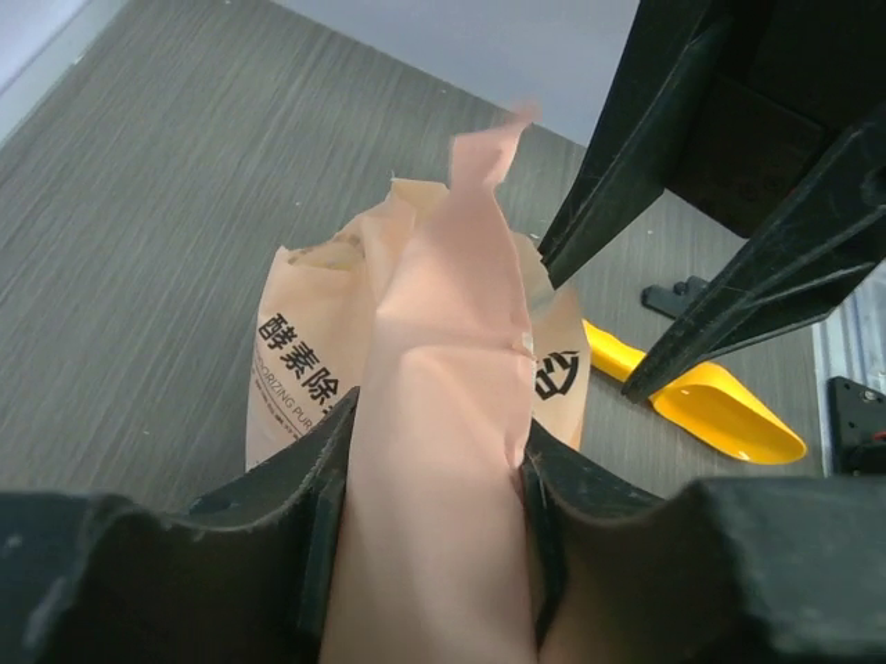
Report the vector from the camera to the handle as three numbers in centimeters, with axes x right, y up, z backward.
(13.2, -1.6, -42.3)

